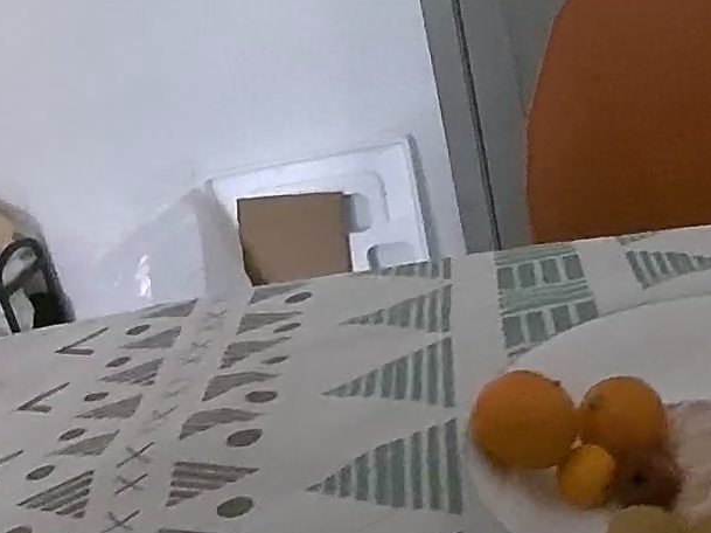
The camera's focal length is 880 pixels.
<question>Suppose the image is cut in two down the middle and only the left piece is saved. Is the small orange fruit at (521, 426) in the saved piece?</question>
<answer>no</answer>
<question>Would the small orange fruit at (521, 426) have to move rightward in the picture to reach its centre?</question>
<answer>no</answer>
